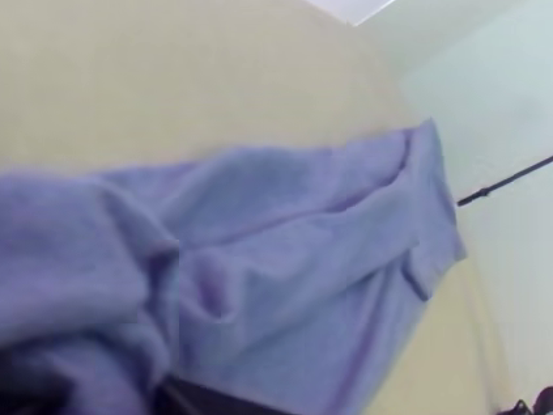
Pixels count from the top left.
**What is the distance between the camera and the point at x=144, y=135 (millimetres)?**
196 mm

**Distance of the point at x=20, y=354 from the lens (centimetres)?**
7.1 cm

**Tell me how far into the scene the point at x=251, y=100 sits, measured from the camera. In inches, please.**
11.6 in

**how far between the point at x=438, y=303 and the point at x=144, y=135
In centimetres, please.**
38.0 cm

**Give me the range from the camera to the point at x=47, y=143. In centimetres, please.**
15.1 cm

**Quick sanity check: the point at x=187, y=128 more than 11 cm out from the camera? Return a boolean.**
True

